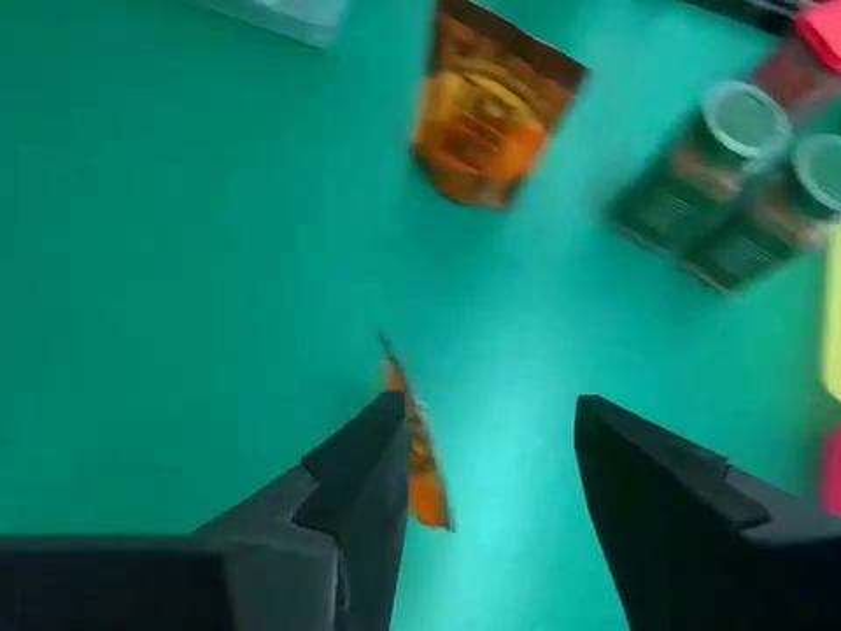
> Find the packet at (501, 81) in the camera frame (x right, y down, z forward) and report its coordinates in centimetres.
[2.9, -11.3, 27.1]
